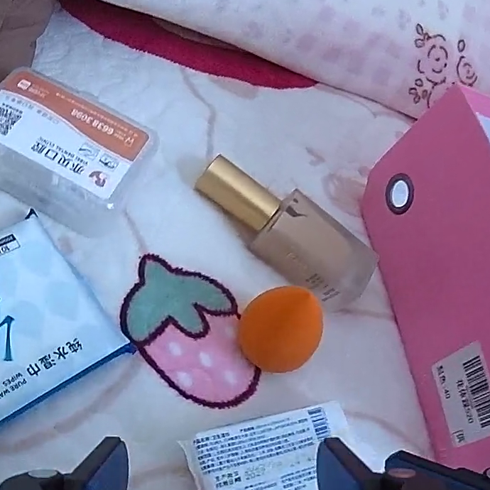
7 cm: is the orange ball wider than that? (yes/no)
No
Estimate depth: the white wipes packet at pixel (248, 469). Answer in centimetres. No need to be exact.
22 cm
How far is the pink-rimmed box at pixel (486, 212) from the orange ball at pixel (280, 324) (centimetres)? No need to be exact.
12 cm
